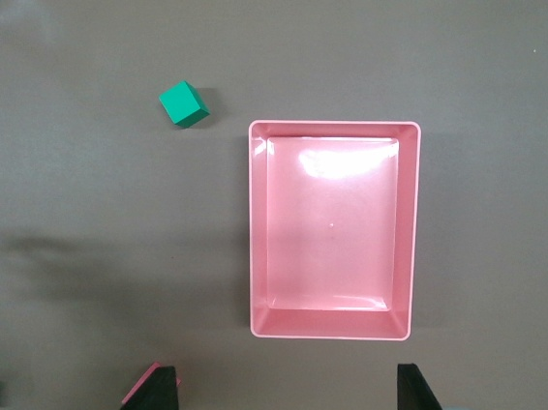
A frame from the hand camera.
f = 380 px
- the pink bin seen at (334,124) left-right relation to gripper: Right.
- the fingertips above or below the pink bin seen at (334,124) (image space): Below.
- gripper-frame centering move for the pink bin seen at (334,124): Right by 1.8 in and up by 6.7 in.
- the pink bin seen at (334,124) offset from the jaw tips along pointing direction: 15.3 in.
